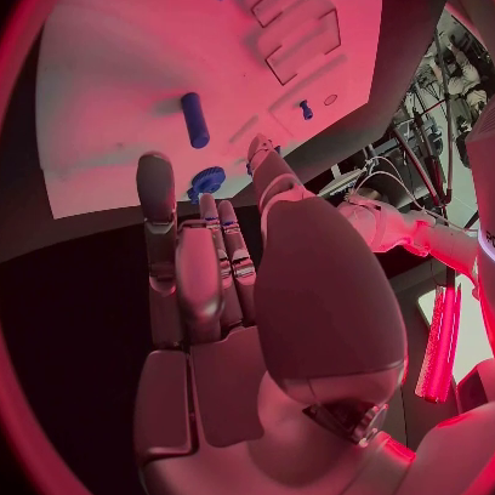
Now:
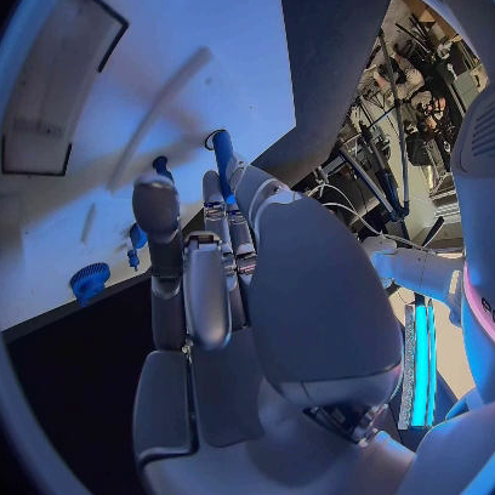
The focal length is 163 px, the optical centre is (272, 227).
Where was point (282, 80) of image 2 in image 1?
[366, 74]
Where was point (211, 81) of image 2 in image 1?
[338, 69]
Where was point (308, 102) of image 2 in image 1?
[377, 88]
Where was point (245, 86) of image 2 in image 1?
[350, 74]
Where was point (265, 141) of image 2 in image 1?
[347, 109]
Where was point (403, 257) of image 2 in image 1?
[439, 232]
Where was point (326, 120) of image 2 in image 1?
[386, 102]
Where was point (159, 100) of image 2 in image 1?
[317, 71]
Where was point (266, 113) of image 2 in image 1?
[354, 91]
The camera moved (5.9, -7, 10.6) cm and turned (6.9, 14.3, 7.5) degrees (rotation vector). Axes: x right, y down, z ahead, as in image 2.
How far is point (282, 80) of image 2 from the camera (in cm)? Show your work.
In image 1: (366, 74)
Lens distortion: too large to triangulate
Depth by eye ≈ 12.7 cm
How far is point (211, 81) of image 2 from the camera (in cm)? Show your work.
In image 1: (338, 69)
Lens distortion: too large to triangulate
Depth by eye ≈ 8.7 cm
